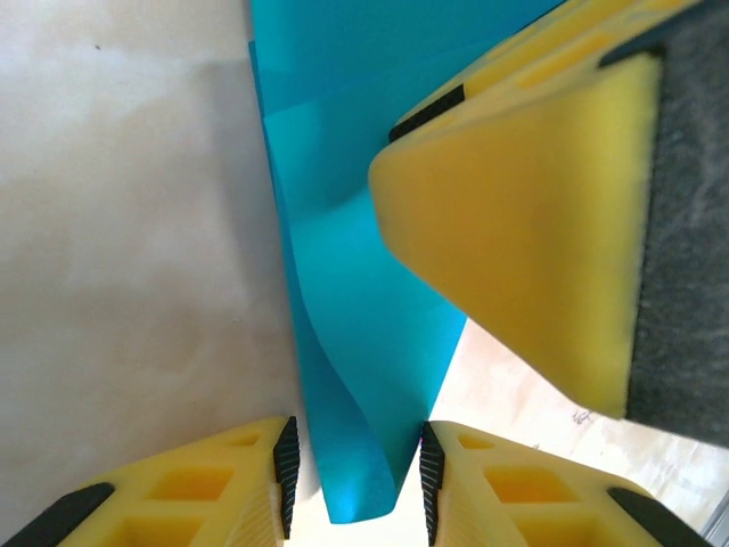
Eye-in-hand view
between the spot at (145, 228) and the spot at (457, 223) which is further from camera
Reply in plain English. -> Comparing how far the spot at (145, 228) and the spot at (457, 223) are from the camera, the farther is the spot at (145, 228).
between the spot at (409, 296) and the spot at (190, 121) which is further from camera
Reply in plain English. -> Comparing how far the spot at (409, 296) and the spot at (190, 121) are from the camera, the farther is the spot at (409, 296).
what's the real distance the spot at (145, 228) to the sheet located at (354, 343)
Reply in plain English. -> Going straight from the spot at (145, 228) to the sheet located at (354, 343) covers 0.045 meters.
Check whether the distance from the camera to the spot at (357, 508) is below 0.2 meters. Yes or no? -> yes
